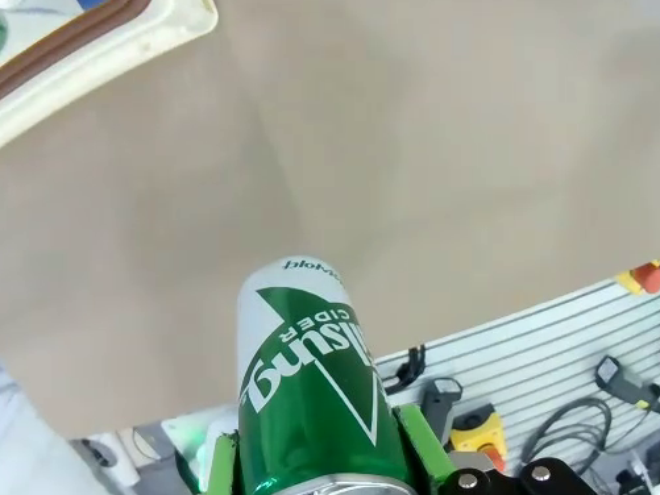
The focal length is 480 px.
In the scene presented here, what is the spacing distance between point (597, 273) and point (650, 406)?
39.7 centimetres

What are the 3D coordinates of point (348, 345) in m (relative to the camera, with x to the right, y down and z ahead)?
(0.006, 0.030, 0.145)

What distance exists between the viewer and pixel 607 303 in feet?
2.145

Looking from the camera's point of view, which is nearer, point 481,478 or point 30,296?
point 481,478

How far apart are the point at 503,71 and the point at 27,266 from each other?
0.478 meters

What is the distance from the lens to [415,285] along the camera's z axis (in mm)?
461

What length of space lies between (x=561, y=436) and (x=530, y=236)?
0.488m

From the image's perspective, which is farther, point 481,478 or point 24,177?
point 24,177

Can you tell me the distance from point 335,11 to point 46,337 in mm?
415

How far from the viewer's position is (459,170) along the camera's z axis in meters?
0.421

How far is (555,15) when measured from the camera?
0.372 meters

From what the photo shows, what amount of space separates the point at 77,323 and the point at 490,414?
0.596 m

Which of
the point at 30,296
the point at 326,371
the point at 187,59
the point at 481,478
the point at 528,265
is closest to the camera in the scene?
the point at 481,478

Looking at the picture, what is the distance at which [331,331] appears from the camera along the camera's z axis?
0.150 meters

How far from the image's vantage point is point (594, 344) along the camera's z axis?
2.251 ft

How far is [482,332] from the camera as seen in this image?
650 millimetres

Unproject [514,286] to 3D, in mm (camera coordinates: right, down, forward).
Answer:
(196, 39, 481)

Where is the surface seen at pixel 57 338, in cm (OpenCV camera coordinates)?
(-27.9, 9.1, 42.7)

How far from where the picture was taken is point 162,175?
1.263ft

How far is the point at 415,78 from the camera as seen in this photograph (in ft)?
1.258

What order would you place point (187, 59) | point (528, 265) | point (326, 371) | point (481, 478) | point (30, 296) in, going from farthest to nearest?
point (528, 265)
point (30, 296)
point (187, 59)
point (326, 371)
point (481, 478)

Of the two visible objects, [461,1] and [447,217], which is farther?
[447,217]

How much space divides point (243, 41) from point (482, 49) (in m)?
0.203
